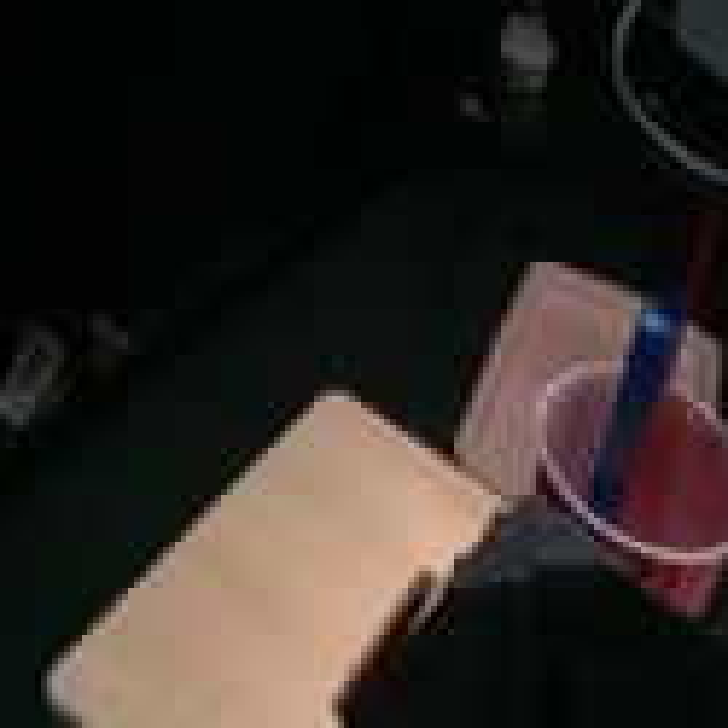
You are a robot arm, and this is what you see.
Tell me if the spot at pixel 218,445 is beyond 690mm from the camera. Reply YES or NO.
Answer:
NO.
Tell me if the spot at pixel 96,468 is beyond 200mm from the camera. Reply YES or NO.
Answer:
YES.
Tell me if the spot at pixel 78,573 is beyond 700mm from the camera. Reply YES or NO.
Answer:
NO.
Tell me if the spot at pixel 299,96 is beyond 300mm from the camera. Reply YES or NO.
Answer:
YES.
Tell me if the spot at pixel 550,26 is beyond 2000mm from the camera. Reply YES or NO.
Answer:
NO.
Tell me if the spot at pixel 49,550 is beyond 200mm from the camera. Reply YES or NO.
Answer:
YES.
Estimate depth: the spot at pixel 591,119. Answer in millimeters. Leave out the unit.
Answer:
863
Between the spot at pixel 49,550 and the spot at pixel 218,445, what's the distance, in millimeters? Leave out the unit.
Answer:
96
